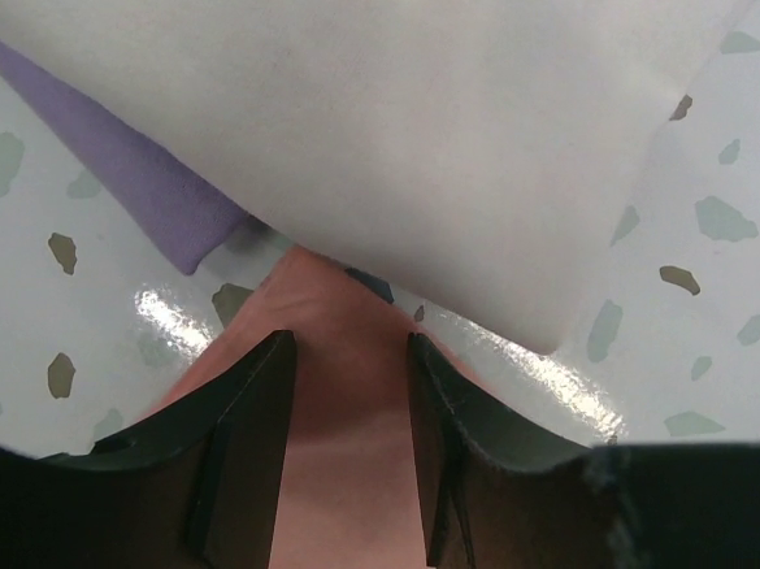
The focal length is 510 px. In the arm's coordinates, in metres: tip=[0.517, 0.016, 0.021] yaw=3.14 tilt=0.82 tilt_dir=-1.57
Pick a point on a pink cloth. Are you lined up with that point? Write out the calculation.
Pink cloth: pixel (350, 513)
Spot straight below the gripper: (349, 344)
Offset right in the image ≈ -0.001 m
Offset up in the image ≈ -0.056 m
Image right, in the arm's axes = (cos(yaw), sin(yaw)) = (cos(3.14), sin(3.14)) = (-1.000, 0.002)
Image up, in the arm's axes = (-sin(yaw), cos(yaw)) = (-0.002, -1.000)
Move = offset right × image right + offset up × image up = -0.001 × (-1.000, 0.002) + (-0.056) × (-0.002, -1.000) = (0.001, 0.056) m
New position = tip + move = (0.517, 0.016) + (0.001, 0.056) = (0.518, 0.072) m
Length of the move = √(0.001² + 0.056²) = 0.056 m
Lined up (within 0.02 m)? 0.056 ≥ 0.02, so no
